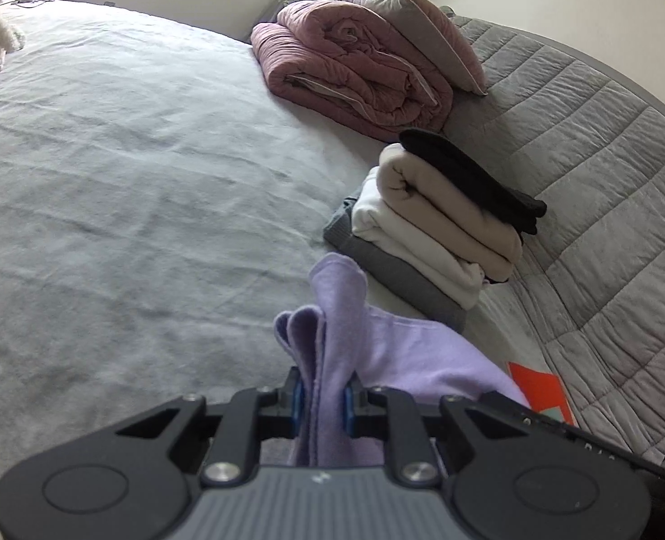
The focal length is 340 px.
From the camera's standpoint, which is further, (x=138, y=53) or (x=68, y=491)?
(x=138, y=53)

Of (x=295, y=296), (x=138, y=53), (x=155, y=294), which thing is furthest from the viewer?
(x=138, y=53)

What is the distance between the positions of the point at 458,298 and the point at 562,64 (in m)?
0.894

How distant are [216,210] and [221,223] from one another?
0.018 meters

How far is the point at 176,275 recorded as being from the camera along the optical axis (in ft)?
0.741

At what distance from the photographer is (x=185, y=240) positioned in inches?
10.08

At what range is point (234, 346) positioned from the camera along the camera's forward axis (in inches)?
8.39

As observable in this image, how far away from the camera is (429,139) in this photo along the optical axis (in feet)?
1.036

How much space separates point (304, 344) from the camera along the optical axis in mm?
139

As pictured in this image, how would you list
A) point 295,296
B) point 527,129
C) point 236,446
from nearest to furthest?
point 236,446 < point 295,296 < point 527,129

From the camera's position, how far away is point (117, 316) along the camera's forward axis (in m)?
0.175

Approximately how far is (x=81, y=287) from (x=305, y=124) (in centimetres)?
58.2

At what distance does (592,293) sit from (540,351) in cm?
16.3

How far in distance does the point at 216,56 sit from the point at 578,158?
0.942 meters

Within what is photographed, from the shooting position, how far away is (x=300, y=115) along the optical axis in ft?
2.245

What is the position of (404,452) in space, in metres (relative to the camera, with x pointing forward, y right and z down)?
(0.063, 0.016, 0.038)

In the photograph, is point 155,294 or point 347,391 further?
point 155,294

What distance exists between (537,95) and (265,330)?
3.163 ft

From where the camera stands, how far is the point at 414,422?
77mm

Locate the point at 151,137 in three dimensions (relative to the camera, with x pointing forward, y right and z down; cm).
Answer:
(32.7, -20.5, -15.7)

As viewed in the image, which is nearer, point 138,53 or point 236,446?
point 236,446

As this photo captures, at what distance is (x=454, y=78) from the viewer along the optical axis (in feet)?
2.668

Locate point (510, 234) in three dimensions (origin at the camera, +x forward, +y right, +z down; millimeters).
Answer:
(331, 194, -42)
